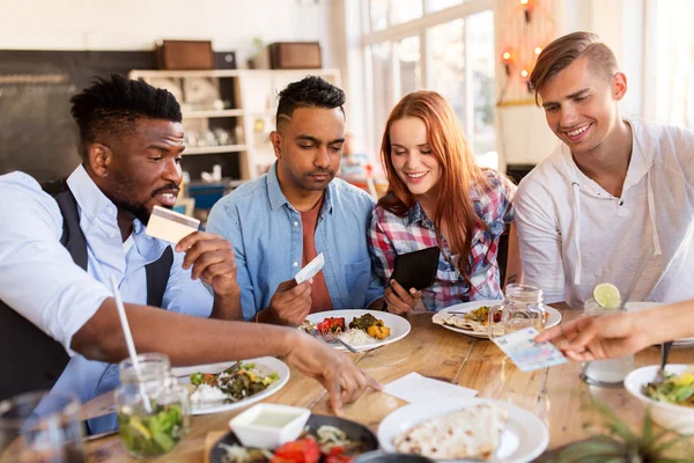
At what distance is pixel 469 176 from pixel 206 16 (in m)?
5.74

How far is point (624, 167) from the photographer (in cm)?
223

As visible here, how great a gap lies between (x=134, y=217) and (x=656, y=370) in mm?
1475

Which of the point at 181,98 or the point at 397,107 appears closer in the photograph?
the point at 397,107

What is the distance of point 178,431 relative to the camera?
108 cm

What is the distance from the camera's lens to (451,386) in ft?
4.58

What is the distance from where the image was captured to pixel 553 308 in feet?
6.29

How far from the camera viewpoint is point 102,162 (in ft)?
5.79

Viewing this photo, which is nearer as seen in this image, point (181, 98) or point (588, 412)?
point (588, 412)

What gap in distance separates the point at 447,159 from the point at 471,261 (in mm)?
406

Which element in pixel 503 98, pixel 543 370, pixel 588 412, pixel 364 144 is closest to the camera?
pixel 588 412

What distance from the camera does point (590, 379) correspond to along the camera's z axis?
1.39 meters

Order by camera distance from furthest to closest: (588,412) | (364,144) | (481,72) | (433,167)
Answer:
1. (364,144)
2. (481,72)
3. (433,167)
4. (588,412)

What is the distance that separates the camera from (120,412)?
1.06 m

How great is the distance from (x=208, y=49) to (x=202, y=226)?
220 centimetres

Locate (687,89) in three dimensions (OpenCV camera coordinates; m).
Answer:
(2.13, -0.89, 3.78)

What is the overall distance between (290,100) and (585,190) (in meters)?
1.20

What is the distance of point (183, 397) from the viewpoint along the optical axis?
1.09 meters

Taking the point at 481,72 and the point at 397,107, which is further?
the point at 481,72

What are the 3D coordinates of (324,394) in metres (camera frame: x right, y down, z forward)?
(-0.05, 0.38, 1.40)

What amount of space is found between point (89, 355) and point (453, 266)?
4.72 ft

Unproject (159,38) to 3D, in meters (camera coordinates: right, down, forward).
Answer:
(-2.15, -2.21, 6.91)

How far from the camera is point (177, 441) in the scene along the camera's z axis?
110 centimetres
